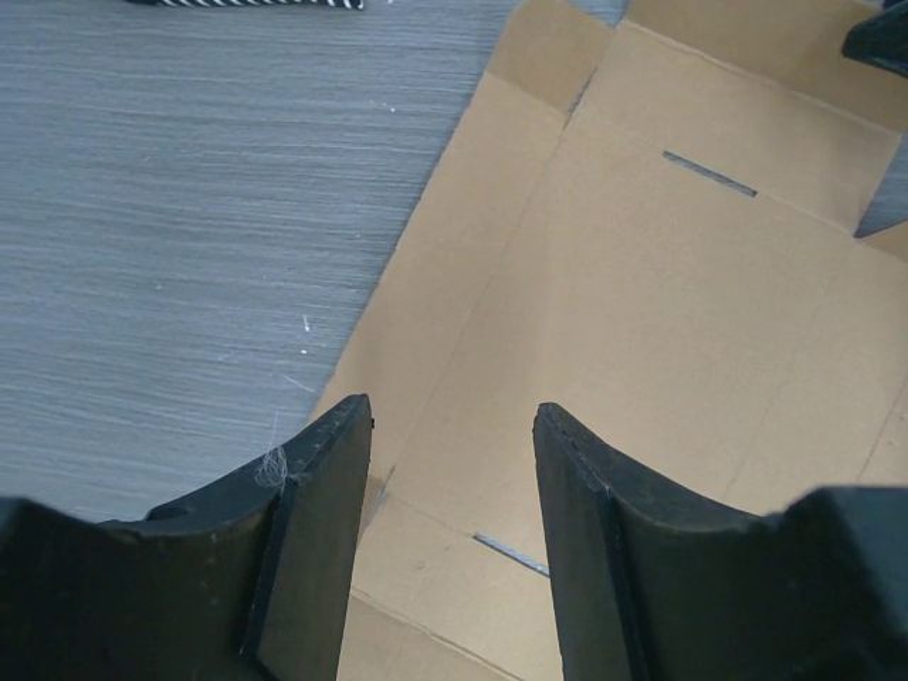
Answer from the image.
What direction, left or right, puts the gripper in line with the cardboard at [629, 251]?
right
